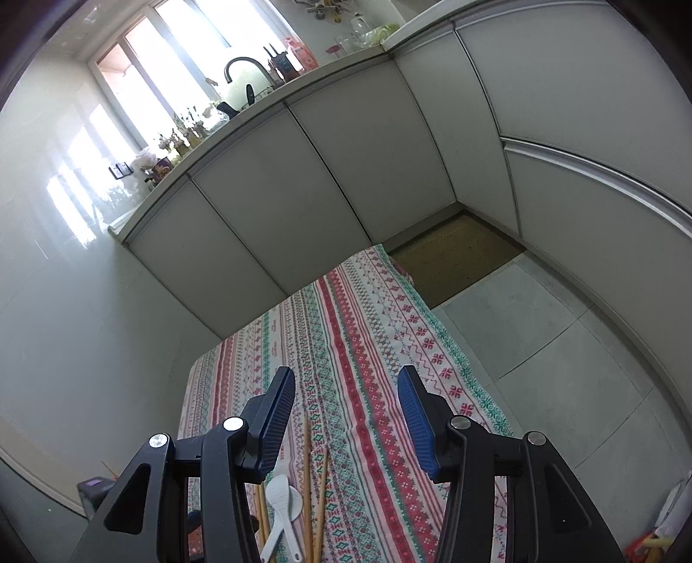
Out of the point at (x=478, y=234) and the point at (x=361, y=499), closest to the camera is the point at (x=361, y=499).
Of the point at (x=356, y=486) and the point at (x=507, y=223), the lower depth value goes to the point at (x=356, y=486).
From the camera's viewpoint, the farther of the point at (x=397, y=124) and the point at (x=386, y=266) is the point at (x=397, y=124).
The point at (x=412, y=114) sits 75.4cm from the camera.
